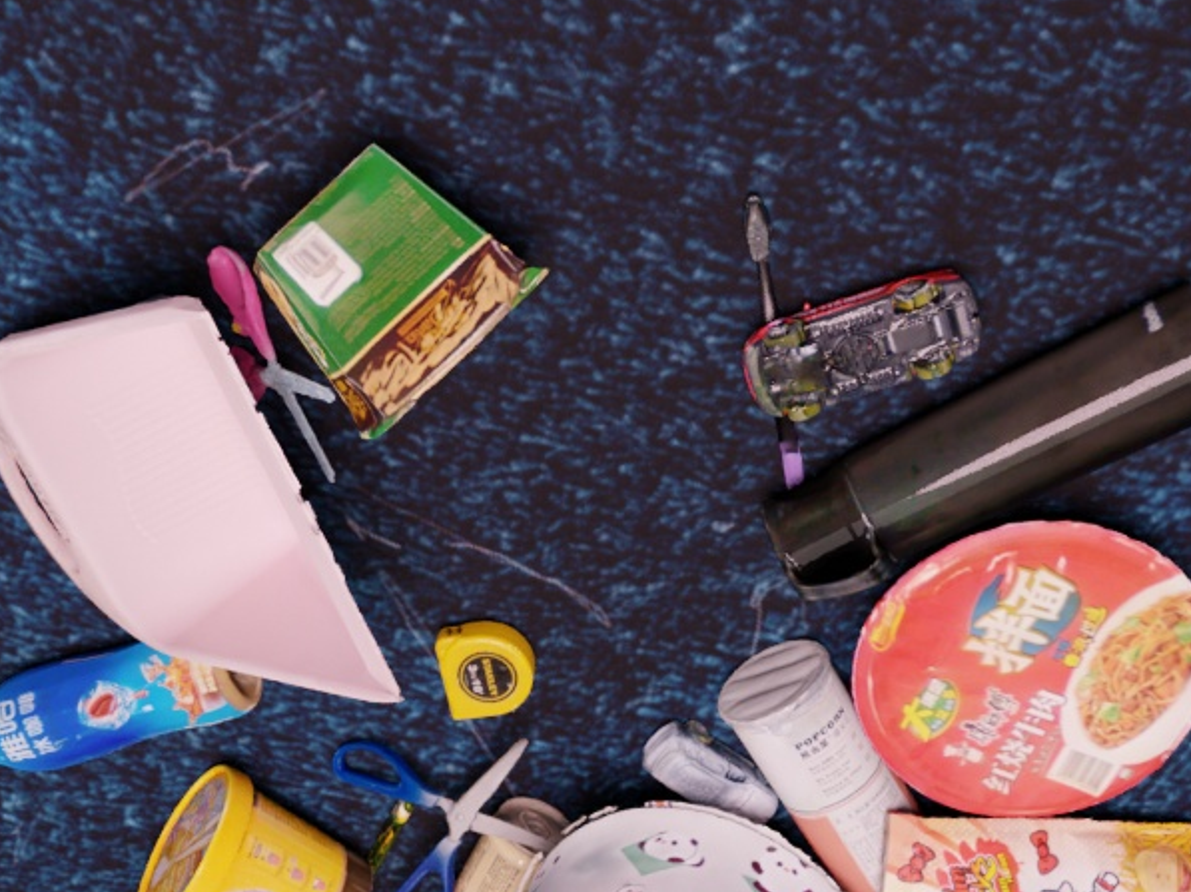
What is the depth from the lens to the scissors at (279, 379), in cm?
95.9
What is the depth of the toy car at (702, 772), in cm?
111.2
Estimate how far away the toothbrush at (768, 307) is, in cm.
97.3
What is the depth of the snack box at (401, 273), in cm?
90.9
